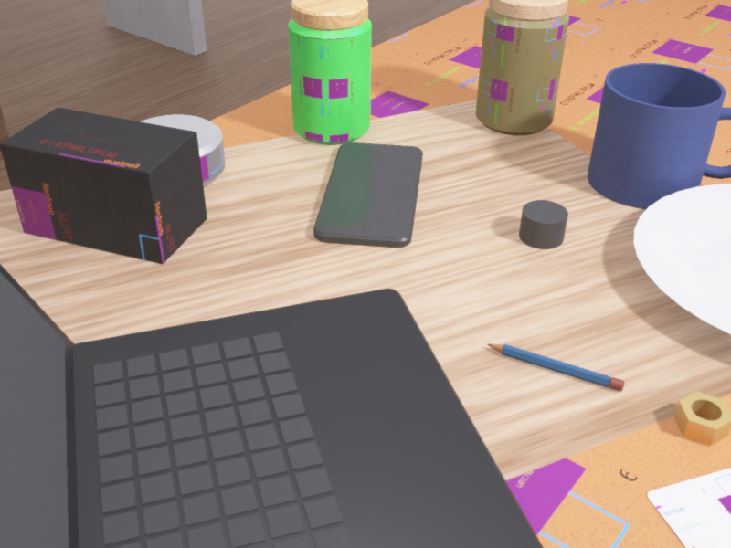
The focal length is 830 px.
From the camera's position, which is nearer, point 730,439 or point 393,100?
point 730,439

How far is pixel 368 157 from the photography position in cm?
71.4

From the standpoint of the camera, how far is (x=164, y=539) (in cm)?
39.1

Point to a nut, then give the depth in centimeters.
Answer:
[700, 426], 45.4 centimeters

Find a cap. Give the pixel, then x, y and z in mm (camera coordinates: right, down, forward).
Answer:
(543, 224), at (130, -36, 604)

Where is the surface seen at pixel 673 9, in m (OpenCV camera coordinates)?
(0.399, -0.342, 1.071)

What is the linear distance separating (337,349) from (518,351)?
0.368 ft

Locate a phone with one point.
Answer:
[371,195]

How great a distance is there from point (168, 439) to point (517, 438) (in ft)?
0.63

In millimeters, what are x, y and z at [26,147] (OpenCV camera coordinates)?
(-237, -88, 578)

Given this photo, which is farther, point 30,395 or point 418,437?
point 418,437

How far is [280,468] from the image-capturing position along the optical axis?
426 mm

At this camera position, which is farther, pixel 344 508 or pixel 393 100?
pixel 393 100

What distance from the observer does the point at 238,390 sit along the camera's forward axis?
47.3 cm

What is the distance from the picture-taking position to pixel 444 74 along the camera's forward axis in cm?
88.8

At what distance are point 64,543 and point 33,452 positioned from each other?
4.6 cm

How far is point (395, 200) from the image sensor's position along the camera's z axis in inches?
25.83

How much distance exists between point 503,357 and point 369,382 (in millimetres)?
92

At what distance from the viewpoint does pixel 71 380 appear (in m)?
0.48

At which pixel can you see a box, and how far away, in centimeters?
(107, 183), 56.9 centimeters

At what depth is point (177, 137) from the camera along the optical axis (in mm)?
593
